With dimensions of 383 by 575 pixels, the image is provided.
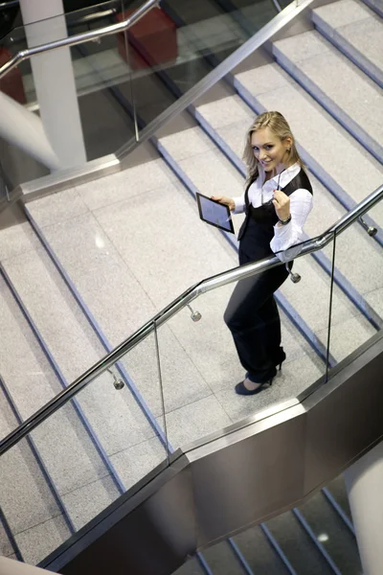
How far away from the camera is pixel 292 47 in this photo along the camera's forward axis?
688cm

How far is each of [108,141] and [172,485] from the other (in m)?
2.82

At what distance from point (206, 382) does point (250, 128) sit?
1460 mm

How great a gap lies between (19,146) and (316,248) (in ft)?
9.19

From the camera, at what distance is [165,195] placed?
682 centimetres

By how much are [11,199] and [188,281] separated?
1.59 metres

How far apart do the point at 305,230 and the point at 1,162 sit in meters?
2.27

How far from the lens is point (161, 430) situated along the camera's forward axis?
5.29 meters

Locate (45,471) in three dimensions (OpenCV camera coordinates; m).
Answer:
(-0.81, 1.02, 5.14)

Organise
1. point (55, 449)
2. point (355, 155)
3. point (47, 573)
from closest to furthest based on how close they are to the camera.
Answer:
point (47, 573), point (55, 449), point (355, 155)

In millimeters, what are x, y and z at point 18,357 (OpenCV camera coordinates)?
(-1165, 474, 6254)

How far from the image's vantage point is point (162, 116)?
7000mm

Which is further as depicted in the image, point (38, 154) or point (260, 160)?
point (38, 154)

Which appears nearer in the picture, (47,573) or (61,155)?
(47,573)

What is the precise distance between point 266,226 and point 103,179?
259 centimetres

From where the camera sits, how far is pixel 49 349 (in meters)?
6.15

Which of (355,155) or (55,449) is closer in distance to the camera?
(55,449)

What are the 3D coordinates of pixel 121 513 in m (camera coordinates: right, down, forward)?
(-0.41, 1.32, 5.41)

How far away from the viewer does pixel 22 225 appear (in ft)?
22.9

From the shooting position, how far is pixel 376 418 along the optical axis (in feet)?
20.2

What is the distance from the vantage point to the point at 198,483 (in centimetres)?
564

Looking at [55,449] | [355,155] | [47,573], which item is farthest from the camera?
[355,155]

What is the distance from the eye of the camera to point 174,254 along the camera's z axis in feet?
21.0
